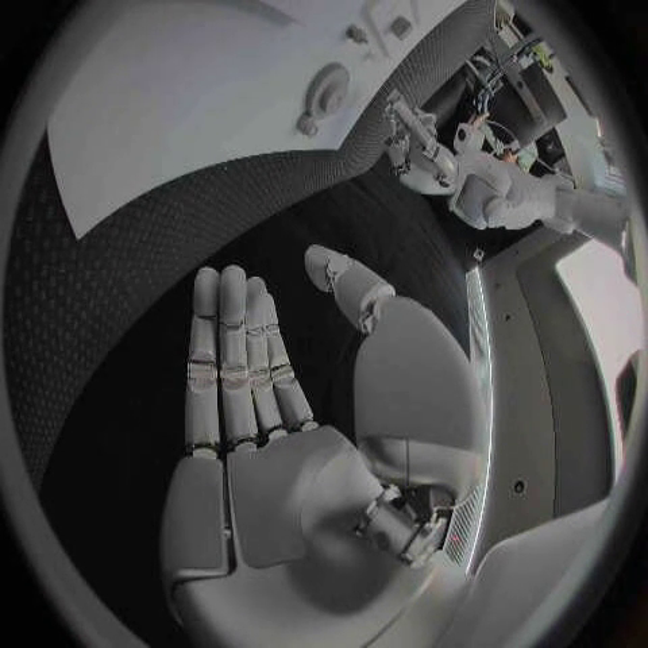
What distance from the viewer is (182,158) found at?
0.094m

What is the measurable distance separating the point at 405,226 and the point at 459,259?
5.509ft

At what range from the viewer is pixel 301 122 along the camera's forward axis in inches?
6.28

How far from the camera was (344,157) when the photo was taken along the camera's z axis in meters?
0.353

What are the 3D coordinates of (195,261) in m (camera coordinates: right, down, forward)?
(-0.162, -0.066, 0.205)

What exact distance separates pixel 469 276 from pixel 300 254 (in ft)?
9.268

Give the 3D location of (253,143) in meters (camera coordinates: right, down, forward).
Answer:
(-0.065, -0.145, 0.143)

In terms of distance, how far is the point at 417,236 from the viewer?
1.449 meters

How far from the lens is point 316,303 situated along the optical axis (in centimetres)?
73.9

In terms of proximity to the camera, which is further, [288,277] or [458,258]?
[458,258]

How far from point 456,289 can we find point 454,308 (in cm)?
35.1

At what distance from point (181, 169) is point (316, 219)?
0.833m

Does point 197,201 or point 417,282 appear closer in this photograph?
point 197,201

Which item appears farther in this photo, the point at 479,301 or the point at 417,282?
the point at 479,301

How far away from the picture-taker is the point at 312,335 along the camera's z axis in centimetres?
69.1

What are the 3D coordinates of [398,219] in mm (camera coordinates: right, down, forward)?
(669, -689, 1328)

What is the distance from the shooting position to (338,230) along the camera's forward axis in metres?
0.920

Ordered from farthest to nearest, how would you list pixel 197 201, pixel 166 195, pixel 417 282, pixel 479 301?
pixel 479 301 → pixel 417 282 → pixel 197 201 → pixel 166 195

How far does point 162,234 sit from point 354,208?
111.1 cm

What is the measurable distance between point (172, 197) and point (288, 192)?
0.217 meters

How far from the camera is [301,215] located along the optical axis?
2.685 ft

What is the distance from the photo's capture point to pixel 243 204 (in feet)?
0.709

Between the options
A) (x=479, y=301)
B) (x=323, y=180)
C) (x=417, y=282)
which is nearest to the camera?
(x=323, y=180)
